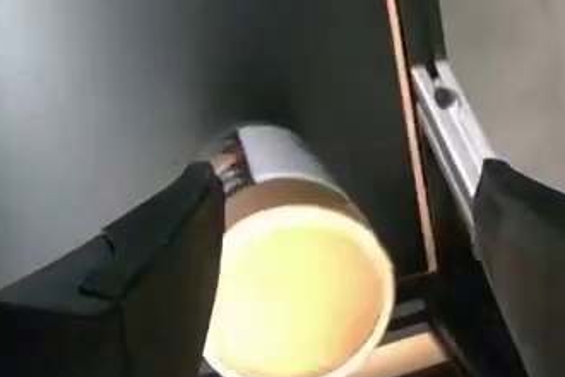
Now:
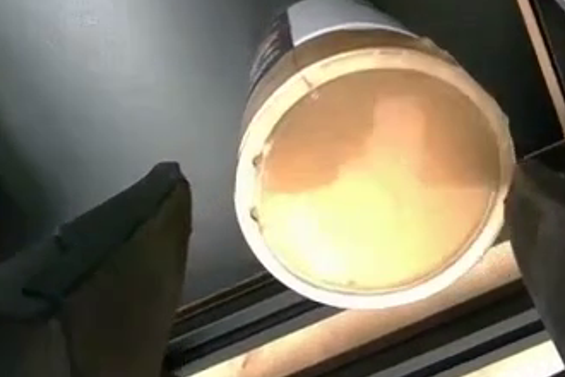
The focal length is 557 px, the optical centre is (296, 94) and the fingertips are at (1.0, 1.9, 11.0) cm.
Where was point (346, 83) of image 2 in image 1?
[292, 233]
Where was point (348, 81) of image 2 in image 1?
[293, 232]
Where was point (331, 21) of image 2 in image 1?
[283, 164]
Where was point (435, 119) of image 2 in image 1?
[346, 271]
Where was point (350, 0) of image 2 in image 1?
[290, 139]
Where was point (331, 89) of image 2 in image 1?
[280, 236]
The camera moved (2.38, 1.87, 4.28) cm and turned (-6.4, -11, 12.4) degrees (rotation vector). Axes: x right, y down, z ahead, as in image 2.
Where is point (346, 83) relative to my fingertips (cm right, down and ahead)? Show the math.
Same point in image 1: (292, 233)
Lens distortion: small
Corrected for the turn = (292, 233) rotated by (6.4, 11, -12.4) degrees = (422, 157)
Shift in x = 422 - 346 = 76 px
Pixels from centre = 422 - 296 = 126 px
Depth = (focal length * move right - pixels from centre * move ahead) / shift = (557 * 2.38 - 126 * 4.28) / 76 = (1325.66 - 539.28) / 76 = 786.38 / 76 = 10.3 cm
Right of the camera = (x - centre x) * depth / focal length = (346 - 296) * 10.3 / 557 = 0.9 cm
Down from the camera = (y - centre y) * depth / focal length = (83 - 94) * 10.3 / 557 = -0.2 cm
From the fingertips = (right, down, depth) - fingertips = (0.9, -0.2, 10.3) - (1.0, 1.9, 11.0) = (-0.1, -2.1, -0.7) cm
Between the fingers? no
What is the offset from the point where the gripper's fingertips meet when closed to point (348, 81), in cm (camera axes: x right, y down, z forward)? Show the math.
Same point in image 1: (293, 232)
Lens distortion: small
Corrected for the turn = (293, 232) rotated by (6.4, 11, -12.4) degrees = (423, 156)
Shift in x = 423 - 348 = 75 px
Pixels from centre = 423 - 296 = 127 px
Depth = (focal length * move right - pixels from centre * move ahead) / shift = (557 * 2.38 - 127 * 4.28) / 75 = (1325.66 - 543.56) / 75 = 782.1 / 75 = 10.4 cm
Right of the camera = (x - centre x) * depth / focal length = (348 - 296) * 10.4 / 557 = 1.0 cm
Down from the camera = (y - centre y) * depth / focal length = (81 - 94) * 10.4 / 557 = -0.2 cm
From the fingertips = (right, down, depth) - fingertips = (1.0, -0.2, 10.4) - (1.0, 1.9, 11.0) = (0.0, -2.1, -0.6) cm
Between the fingers? no
